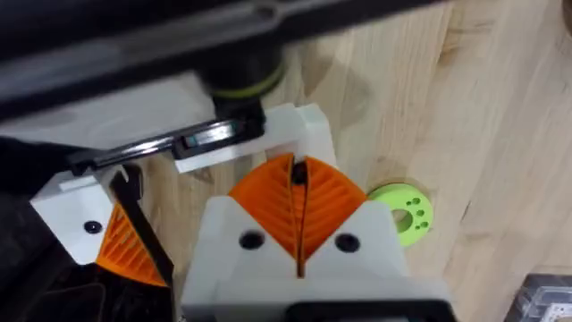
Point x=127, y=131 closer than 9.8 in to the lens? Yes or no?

yes

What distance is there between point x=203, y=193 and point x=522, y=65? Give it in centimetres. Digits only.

38

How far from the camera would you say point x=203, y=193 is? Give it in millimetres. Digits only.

406

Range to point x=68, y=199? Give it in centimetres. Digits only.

18

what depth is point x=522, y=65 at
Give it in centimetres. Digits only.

34

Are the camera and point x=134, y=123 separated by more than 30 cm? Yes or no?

no

